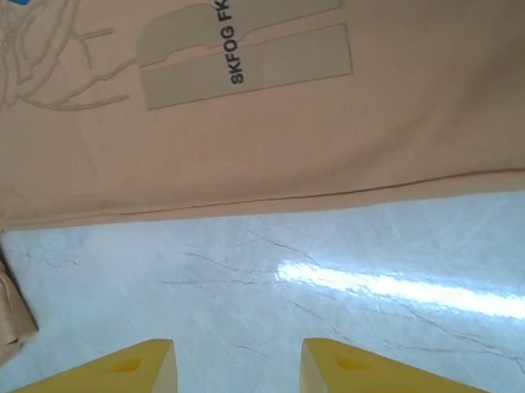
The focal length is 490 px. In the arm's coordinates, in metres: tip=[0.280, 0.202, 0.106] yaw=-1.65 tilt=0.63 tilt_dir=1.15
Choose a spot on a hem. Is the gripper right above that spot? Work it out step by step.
Hem: at (396, 191)
Spot straight below the gripper: (392, 221)
Error right in the picture ≈ 0.001 m
Error up in the picture ≈ 0.011 m
Picture right, in the arm's axes = (cos(yaw), sin(yaw)) = (cos(-1.65), sin(-1.65)) = (-0.079, -0.997)
Picture up, in the arm's axes = (-sin(yaw), cos(yaw)) = (0.997, -0.079)
Move = error right × picture right + error up × picture up = 0.001 × (-0.079, -0.997) + 0.011 × (0.997, -0.079) = (0.011, -0.002) m
New position = tip + move = (0.280, 0.202) + (0.011, -0.002) = (0.291, 0.200) m
Distance to move = √(0.011² + (-0.002)²) = 0.011 m
Lined up (within 0.02 m)? 0.011 < 0.02, so yes
